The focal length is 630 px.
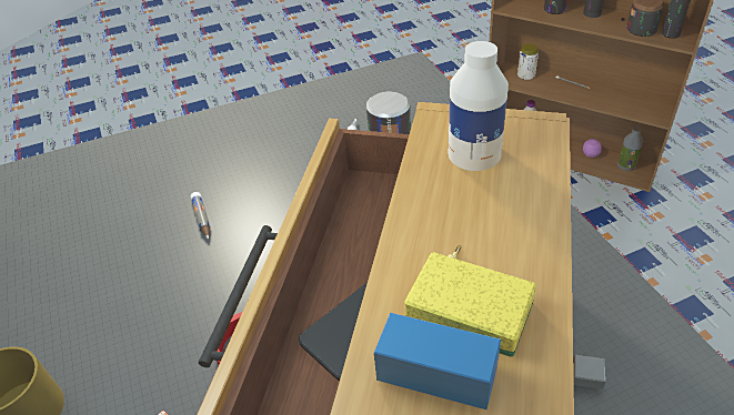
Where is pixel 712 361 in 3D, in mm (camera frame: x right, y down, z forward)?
(445, 198, 779)

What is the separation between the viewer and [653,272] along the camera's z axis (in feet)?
6.177

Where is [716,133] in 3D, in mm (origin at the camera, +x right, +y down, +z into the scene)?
(1354, -286, 2346)

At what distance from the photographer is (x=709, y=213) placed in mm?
2045

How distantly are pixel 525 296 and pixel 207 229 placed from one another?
0.637m

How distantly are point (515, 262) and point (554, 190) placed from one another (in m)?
0.107

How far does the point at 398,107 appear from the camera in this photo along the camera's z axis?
104.2 centimetres

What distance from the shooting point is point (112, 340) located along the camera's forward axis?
0.877 metres

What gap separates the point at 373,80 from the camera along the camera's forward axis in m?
1.307

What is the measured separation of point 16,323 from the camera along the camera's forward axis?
91.0cm

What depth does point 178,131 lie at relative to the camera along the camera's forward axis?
4.000ft

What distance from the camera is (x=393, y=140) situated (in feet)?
2.445

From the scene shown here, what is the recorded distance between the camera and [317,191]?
2.237 feet

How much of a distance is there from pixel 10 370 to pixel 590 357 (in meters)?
0.726

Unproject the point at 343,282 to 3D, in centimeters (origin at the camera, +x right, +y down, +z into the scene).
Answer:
(-2.4, 7.9, 66.2)
